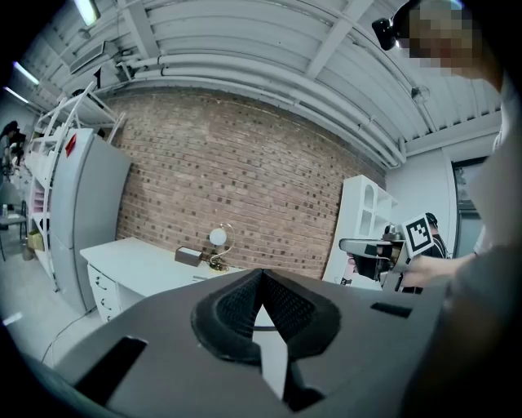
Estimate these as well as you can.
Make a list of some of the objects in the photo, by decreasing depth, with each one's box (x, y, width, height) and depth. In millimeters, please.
white shelf: [364, 184, 10, 26], 1108 mm
white shelf: [358, 209, 14, 28], 1088 mm
white metal rack: [323, 176, 74, 108], 1038 mm
desk lamp: [209, 223, 26, 48], 895 mm
brown box: [175, 247, 27, 20], 843 mm

